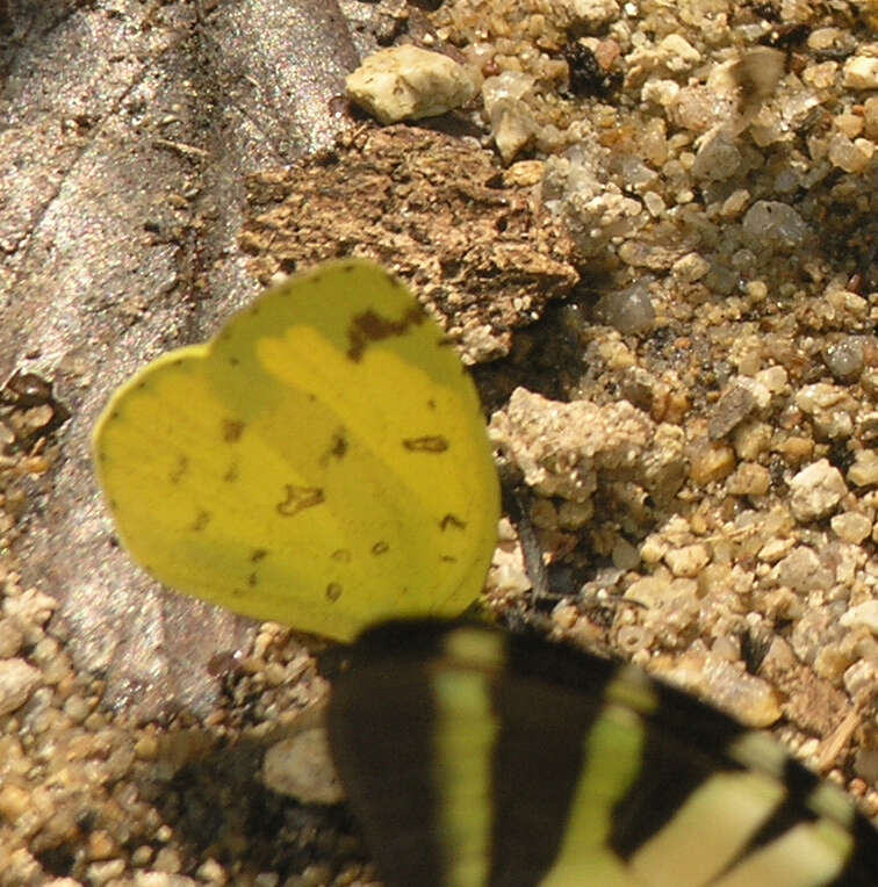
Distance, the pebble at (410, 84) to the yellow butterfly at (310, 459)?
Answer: Roughly 0.040 meters in a straight line.
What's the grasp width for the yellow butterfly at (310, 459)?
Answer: Probably around 0.022 meters.
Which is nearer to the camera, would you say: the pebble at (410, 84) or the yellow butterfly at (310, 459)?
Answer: Pretty sure it's the yellow butterfly.
